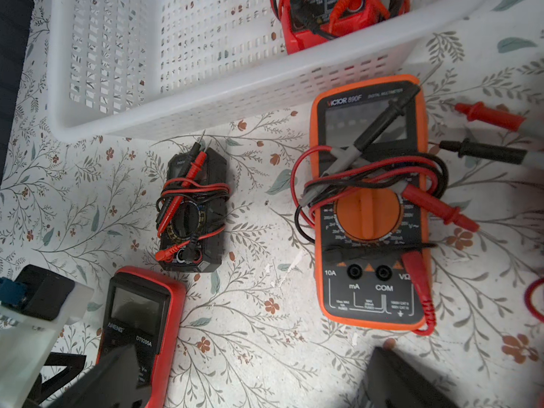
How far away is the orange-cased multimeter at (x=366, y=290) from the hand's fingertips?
121 millimetres

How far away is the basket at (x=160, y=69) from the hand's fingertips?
371 millimetres

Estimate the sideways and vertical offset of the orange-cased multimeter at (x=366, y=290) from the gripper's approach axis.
81 millimetres to the right, 38 millimetres down

